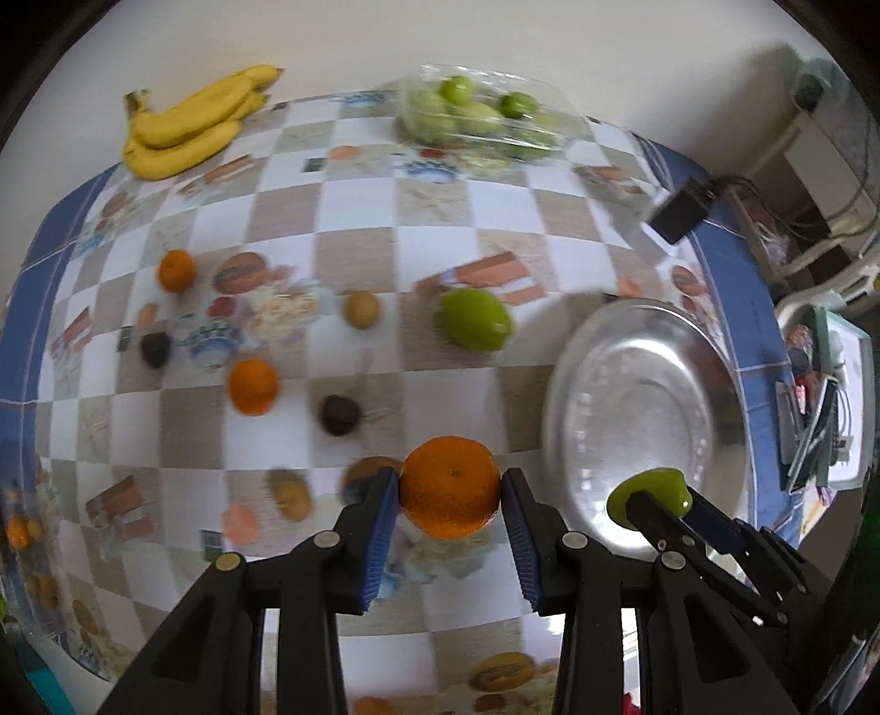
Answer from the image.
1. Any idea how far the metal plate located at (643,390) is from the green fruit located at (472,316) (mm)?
165
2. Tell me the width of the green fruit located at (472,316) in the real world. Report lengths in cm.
5.0
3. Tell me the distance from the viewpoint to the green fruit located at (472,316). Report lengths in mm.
212
